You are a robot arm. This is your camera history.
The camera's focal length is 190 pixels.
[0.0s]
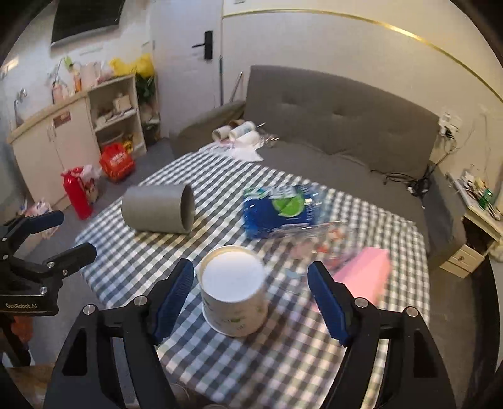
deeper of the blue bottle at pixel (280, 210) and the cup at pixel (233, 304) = The blue bottle
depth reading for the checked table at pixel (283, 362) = 0.15 m
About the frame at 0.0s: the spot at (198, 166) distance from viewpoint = 0.43 m
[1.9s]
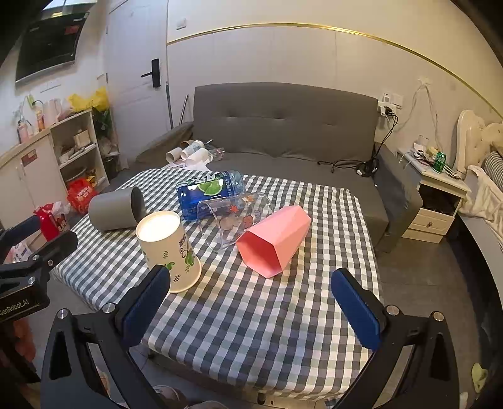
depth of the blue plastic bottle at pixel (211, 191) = 0.30 m
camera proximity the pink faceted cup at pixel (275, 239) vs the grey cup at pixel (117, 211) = The pink faceted cup
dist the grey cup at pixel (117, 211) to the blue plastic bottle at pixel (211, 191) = 0.17 m
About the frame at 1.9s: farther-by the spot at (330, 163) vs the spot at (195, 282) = 0.81 m
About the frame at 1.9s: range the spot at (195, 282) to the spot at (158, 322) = 0.07 m
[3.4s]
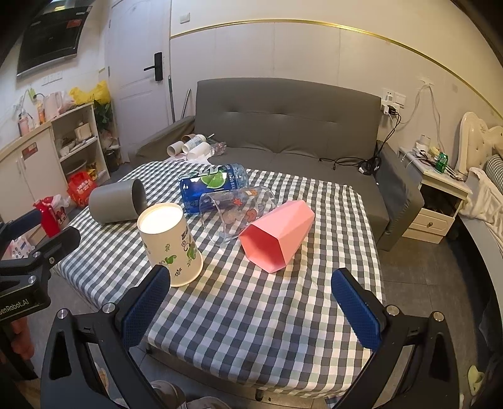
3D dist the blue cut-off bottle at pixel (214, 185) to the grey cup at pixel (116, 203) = 0.17 m
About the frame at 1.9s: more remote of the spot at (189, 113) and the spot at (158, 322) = The spot at (189, 113)
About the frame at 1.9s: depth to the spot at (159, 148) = 0.99 m
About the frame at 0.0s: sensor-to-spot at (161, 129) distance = 1.85 m
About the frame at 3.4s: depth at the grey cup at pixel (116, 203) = 0.26 m
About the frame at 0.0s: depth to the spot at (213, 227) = 0.29 m
